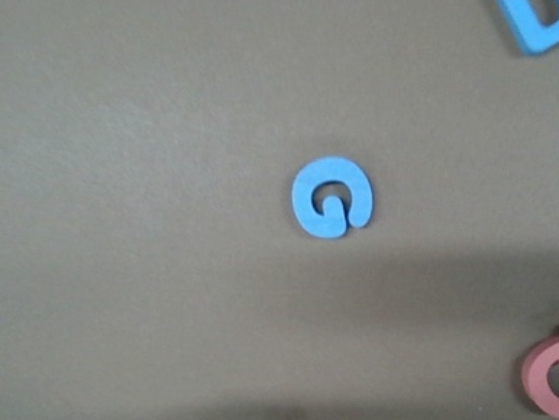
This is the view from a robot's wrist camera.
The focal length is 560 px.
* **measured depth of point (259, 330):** 23.2 cm.
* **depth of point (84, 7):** 24.2 cm.
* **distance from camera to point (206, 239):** 23.5 cm.
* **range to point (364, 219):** 22.1 cm.
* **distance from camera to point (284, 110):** 23.3 cm.
